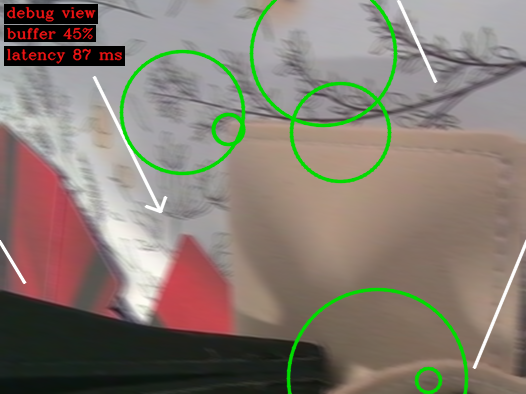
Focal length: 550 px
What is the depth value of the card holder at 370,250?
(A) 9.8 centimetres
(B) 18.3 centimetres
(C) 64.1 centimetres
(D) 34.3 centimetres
(A)
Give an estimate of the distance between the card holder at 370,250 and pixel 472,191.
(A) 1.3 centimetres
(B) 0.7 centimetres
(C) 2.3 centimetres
(C)
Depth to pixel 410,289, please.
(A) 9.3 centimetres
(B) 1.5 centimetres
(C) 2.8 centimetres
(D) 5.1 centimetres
(A)
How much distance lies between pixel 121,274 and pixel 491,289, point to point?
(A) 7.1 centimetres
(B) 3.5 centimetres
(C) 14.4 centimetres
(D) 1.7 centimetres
(C)
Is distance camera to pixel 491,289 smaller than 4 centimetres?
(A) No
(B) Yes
(A)
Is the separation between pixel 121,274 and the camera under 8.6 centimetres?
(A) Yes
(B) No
(B)
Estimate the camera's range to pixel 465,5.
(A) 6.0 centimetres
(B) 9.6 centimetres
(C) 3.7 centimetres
(B)
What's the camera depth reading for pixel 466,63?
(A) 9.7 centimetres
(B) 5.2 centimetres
(A)
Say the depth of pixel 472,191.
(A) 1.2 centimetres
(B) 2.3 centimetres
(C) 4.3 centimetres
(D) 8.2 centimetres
(D)
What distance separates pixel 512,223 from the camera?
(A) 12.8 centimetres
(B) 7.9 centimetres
(B)
